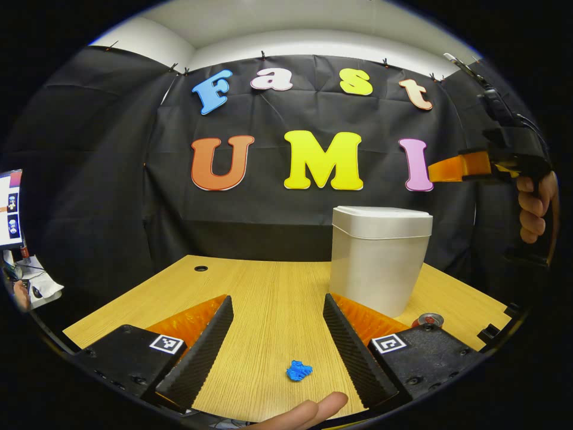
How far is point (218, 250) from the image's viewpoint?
774 mm

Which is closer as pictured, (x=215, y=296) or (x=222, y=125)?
(x=215, y=296)

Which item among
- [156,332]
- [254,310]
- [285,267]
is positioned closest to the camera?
[156,332]

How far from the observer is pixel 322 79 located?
0.731 m

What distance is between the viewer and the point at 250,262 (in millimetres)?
707

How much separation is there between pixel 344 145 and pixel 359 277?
0.658m

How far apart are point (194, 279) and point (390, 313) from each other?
1.799 feet

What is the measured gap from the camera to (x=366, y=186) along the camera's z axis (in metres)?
0.756

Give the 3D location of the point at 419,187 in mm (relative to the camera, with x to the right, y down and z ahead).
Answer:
(610, -149, 711)

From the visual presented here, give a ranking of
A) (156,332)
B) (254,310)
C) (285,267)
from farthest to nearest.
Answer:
(285,267), (254,310), (156,332)

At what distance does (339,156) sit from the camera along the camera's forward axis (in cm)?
75.2

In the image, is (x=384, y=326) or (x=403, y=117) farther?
(x=403, y=117)

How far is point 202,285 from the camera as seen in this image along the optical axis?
1.577 feet

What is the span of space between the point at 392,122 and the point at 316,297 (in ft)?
3.067

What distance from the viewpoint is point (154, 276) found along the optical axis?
0.476 metres

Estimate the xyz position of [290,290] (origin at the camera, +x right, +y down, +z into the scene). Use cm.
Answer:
(1.2, 23.8, 49.3)

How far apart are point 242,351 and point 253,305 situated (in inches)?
6.45

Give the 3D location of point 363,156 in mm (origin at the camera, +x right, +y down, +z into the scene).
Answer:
(338, -293, 751)

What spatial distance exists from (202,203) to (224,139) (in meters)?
0.341

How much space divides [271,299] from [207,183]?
59.3 centimetres

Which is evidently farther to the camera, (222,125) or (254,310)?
(222,125)

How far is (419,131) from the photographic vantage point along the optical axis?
0.706 m

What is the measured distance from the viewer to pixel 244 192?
0.762 m
